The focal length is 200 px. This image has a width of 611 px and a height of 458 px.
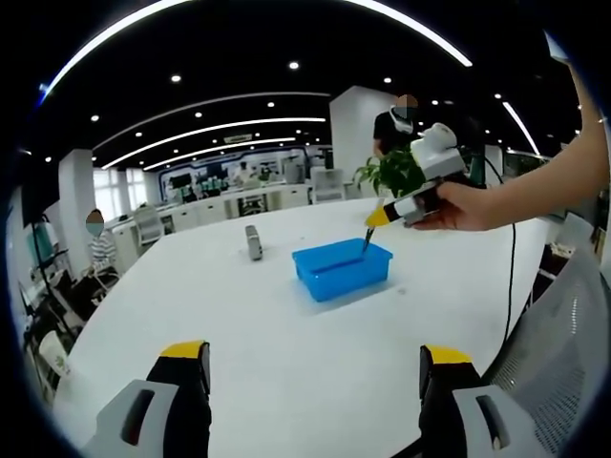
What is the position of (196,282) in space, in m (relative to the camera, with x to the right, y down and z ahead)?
(-0.292, 0.082, 0.420)

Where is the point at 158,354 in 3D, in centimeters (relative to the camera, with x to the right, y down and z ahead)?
(-24.7, 16.5, 21.0)

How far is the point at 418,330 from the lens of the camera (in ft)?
0.810

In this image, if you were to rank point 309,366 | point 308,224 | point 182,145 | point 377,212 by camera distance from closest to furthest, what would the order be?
point 309,366
point 377,212
point 308,224
point 182,145

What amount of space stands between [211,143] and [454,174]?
5712 millimetres

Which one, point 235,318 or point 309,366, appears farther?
point 235,318

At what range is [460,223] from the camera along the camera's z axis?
23.7cm

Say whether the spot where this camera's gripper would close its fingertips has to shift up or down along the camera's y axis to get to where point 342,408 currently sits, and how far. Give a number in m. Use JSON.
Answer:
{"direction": "down", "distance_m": 0.105}

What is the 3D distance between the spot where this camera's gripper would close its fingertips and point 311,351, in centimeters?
14.4

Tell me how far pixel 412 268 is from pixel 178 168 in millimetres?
6123

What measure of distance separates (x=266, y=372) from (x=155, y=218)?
293.1 cm

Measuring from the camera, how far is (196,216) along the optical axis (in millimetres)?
2329

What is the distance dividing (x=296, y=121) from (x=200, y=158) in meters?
2.751

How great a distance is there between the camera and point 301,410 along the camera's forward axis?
0.520 feet

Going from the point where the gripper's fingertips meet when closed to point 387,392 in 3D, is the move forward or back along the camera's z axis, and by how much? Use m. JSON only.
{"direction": "forward", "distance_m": 0.052}

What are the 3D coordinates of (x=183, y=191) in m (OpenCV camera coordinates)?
(-3.597, -1.559, 4.424)

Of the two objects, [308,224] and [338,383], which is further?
[308,224]

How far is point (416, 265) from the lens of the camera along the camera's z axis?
0.422 metres

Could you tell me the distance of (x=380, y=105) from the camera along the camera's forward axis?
271.1 cm

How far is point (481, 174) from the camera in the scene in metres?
1.315

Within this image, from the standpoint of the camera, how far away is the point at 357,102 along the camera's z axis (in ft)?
8.710

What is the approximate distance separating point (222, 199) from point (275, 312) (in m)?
2.544

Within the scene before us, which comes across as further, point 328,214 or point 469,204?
point 328,214

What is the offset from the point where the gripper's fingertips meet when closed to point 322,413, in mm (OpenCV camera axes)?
(2, 108, 38)

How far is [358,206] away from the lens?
1.073 meters

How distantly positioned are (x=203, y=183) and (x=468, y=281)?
5.697m

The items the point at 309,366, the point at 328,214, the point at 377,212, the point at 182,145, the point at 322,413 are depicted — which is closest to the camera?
the point at 322,413
